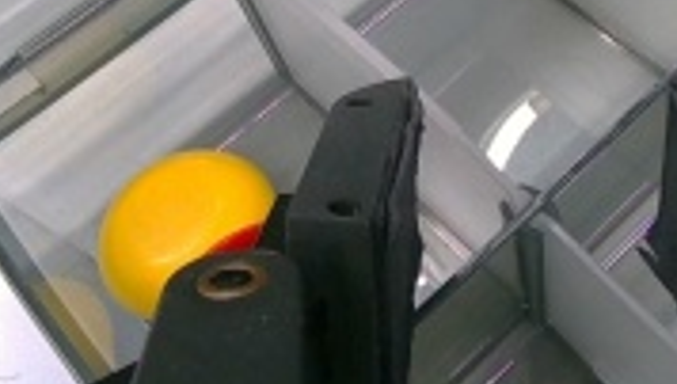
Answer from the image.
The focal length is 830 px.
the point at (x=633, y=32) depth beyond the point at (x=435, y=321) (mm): 51
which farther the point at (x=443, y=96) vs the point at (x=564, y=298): point at (x=443, y=96)
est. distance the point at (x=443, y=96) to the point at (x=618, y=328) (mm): 69
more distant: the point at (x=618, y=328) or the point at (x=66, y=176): point at (x=66, y=176)
